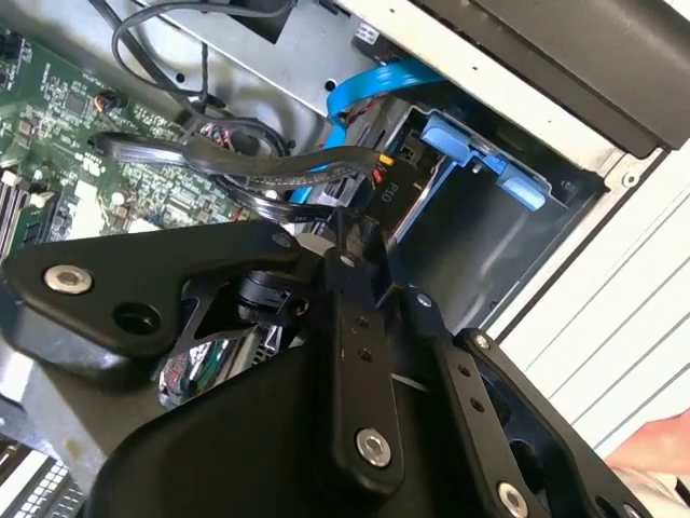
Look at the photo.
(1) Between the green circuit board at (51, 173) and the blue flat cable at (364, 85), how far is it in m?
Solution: It comes to 0.262 metres.
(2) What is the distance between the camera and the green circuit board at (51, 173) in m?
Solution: About 0.291 metres from the camera.
